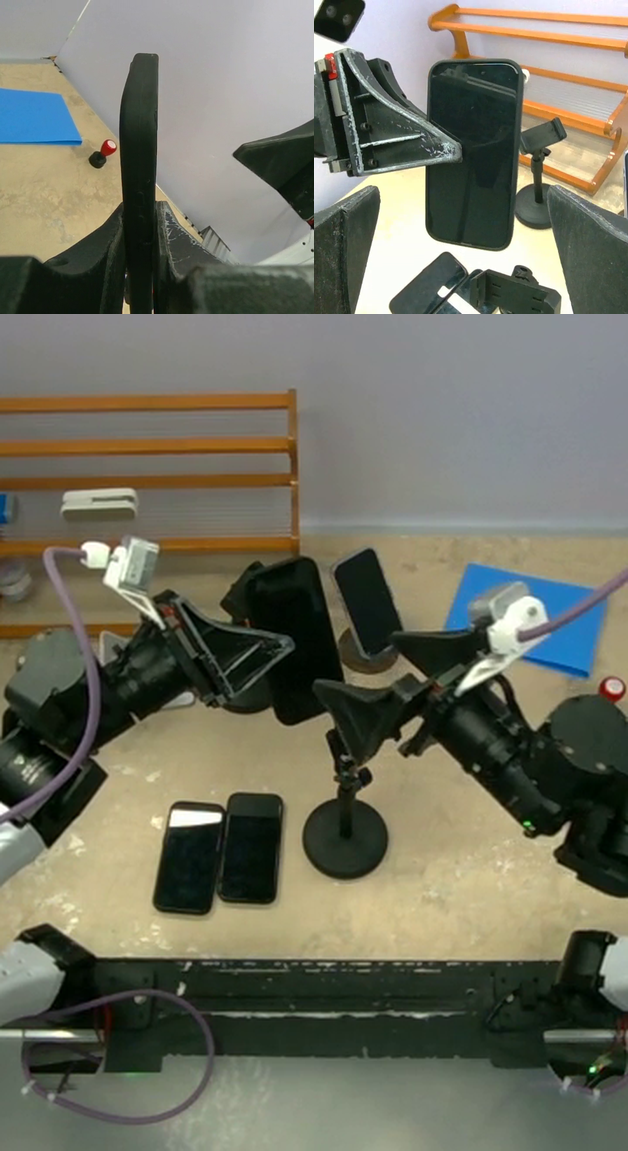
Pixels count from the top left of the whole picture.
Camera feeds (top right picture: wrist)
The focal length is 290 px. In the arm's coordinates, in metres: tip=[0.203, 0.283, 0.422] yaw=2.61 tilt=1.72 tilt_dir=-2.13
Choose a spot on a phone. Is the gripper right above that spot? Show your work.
Phone: pixel (474, 153)
Where the gripper would land: (501, 294)
Error right in the picture ≈ -0.001 m
Error up in the picture ≈ 0.067 m
Picture right, in the arm's axes = (cos(yaw), sin(yaw)) = (cos(2.61), sin(2.61)) = (-0.862, 0.507)
Picture up, in the arm's axes = (-sin(yaw), cos(yaw)) = (-0.507, -0.862)
Move = error right * picture right + error up * picture up = -0.001 * (-0.862, 0.507) + 0.067 * (-0.507, -0.862) = (-0.033, -0.058) m
Target = tip + move = (0.203, 0.283) + (-0.033, -0.058) = (0.170, 0.225) m
Distance to move = sqrt((-0.033)^2 + (-0.058)^2) = 0.067 m
Lined up (within 0.02 m)? 0.067 >= 0.02, so no
